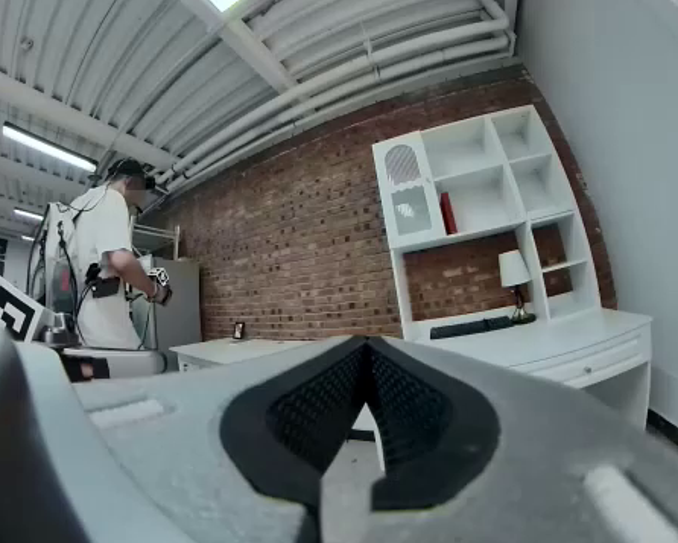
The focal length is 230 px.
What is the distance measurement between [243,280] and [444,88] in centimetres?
236.4

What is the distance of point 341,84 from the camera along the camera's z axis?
4.632 ft

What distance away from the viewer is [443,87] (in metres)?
1.29

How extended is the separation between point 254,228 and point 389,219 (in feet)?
4.54

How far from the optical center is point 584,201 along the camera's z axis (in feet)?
2.97

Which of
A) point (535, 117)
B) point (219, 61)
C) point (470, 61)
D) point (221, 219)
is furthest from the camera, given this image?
point (221, 219)

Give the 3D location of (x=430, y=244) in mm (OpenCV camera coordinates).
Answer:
(499, -140, 1179)

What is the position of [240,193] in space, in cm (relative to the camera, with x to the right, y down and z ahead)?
(-101.4, -75.4, 219.2)

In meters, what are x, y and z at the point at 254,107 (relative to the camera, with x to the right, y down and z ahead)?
(-0.894, -1.577, 1.886)

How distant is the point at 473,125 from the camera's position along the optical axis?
3.253ft

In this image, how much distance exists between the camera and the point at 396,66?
45.59 inches

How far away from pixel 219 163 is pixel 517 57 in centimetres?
294.2

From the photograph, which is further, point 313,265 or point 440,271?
point 313,265

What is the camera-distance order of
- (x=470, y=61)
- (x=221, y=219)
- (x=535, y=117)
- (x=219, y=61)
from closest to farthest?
(x=535, y=117)
(x=470, y=61)
(x=219, y=61)
(x=221, y=219)

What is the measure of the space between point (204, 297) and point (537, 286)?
284.9cm

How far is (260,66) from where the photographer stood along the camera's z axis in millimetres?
1280

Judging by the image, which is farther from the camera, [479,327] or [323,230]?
[323,230]

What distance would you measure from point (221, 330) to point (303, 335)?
3.333ft

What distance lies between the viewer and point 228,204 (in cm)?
227.5

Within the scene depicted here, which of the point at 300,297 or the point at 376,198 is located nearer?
the point at 376,198

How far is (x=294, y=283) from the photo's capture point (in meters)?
1.84

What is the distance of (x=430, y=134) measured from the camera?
3.589 ft

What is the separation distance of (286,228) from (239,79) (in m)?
1.42
